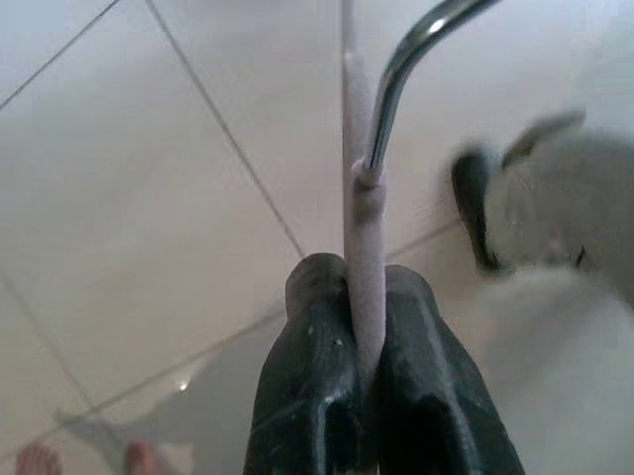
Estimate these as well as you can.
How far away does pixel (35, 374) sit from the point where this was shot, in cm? about 93.5 cm
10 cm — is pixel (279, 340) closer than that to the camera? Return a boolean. true
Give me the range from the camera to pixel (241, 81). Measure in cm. about 63.9 cm
